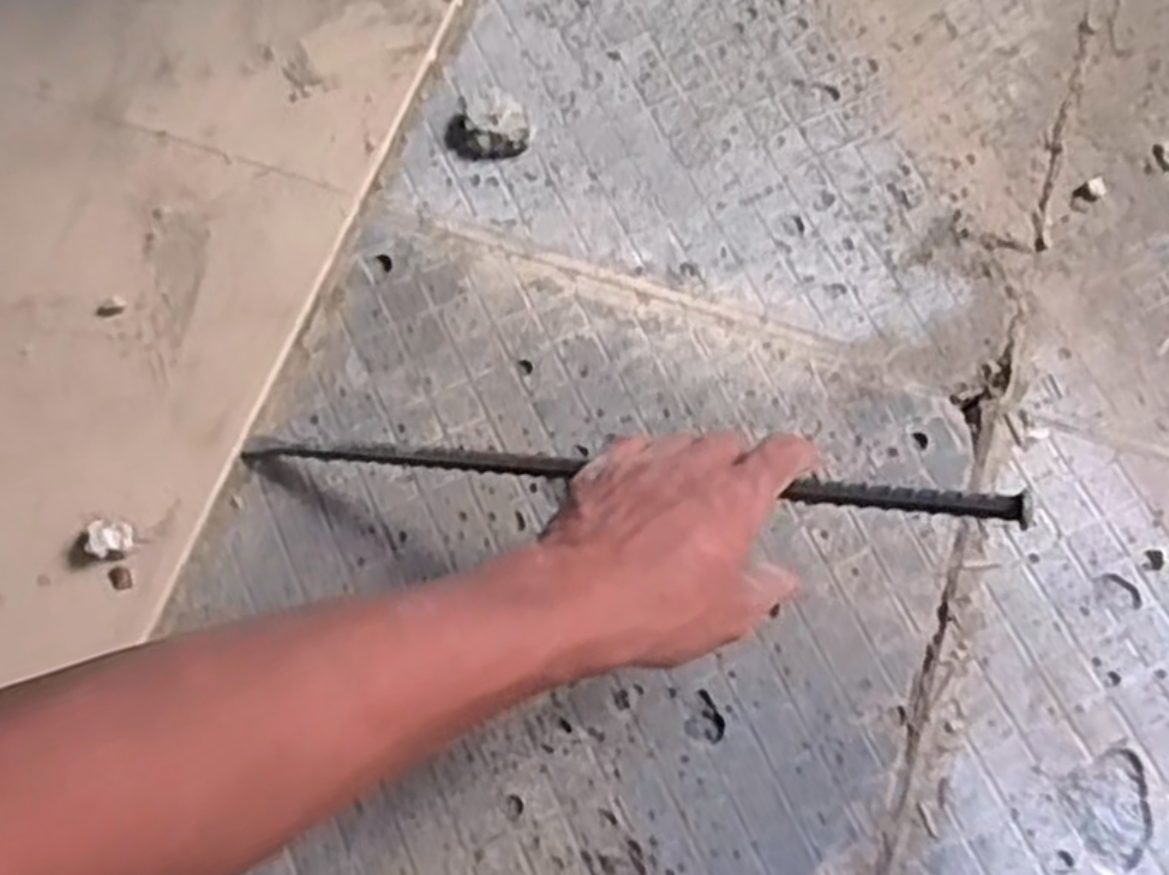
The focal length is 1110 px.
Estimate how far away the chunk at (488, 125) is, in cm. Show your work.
Endpoints: (445, 132), (532, 132)
Real size ≈ 5.4 cm
Apparent size = 532 - 445 = 87 px
Depth = focal length * real size / apparent size = 1110 * 5.4 / 87 = 68.9 cm
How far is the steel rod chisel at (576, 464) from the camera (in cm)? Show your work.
Endpoints: (266, 449), (1034, 509)
Real size ≈ 37.0 cm
Apparent size = sqrt((1034 - 266)^2 + (509 - 449)^2) = 770 px
Depth = focal length * real size / apparent size = 1110 * 37.0 / 770 = 53.3 cm
